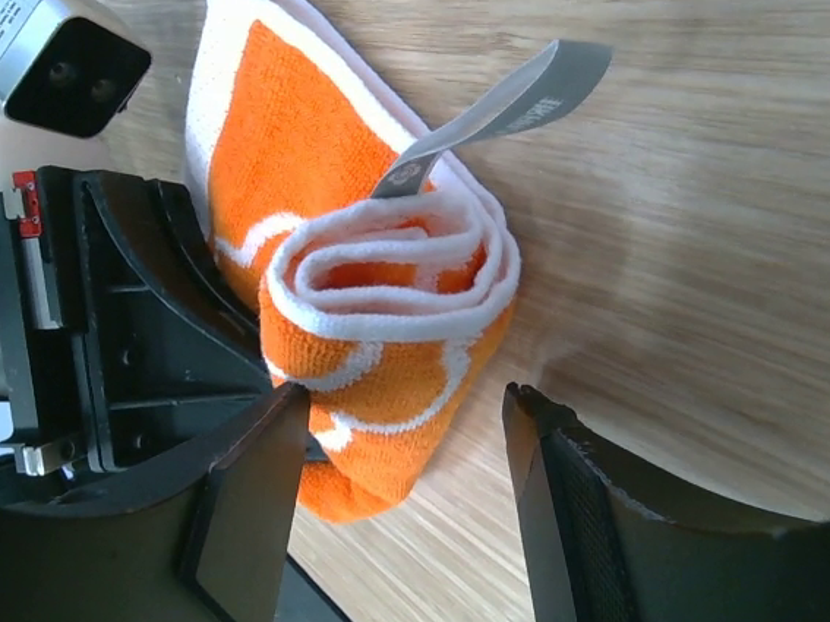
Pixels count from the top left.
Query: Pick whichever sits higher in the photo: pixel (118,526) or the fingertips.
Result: The fingertips are higher in the photo.
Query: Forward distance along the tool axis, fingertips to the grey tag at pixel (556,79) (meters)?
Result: 0.019 m along the approach axis.
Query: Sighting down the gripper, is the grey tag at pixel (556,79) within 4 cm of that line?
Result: Nope.
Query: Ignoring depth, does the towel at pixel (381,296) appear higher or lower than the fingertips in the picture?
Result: The towel at pixel (381,296) is higher in the picture.
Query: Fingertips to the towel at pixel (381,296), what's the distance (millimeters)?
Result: The gap is 39 mm.
